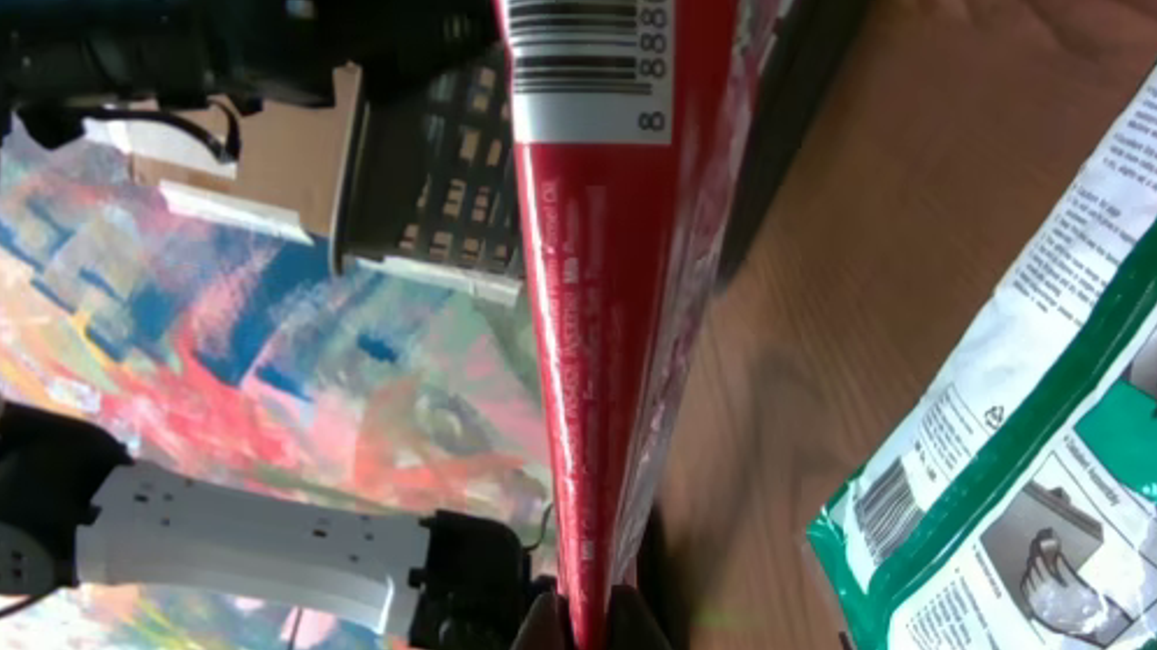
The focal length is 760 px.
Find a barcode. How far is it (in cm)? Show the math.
Pixel: (591, 10)
Endpoints: (512, 53), (672, 53)
Span in the image = 672 − 512 = 160 px
True span ≈ 1.5 cm
Depth = focal length × true span / span in the image = 760 × 1.5 / 160 = 7.1 cm
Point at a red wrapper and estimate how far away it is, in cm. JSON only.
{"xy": [637, 35], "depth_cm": 6.9}
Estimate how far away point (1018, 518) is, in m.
0.230
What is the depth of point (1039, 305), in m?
0.250
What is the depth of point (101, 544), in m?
0.419
